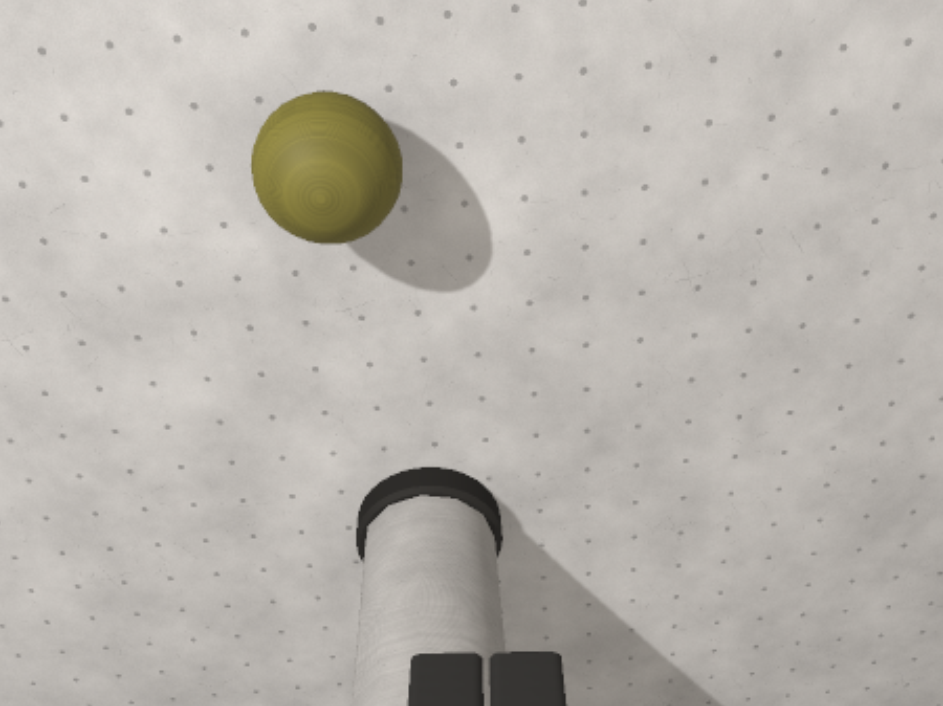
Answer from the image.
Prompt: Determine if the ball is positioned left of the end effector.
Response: Yes

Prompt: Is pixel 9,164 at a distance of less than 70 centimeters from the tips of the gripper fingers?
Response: Yes

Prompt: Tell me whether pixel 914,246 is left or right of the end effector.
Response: Right

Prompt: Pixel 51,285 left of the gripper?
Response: Yes

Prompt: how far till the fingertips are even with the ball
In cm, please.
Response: Approx. 26.3 centimeters

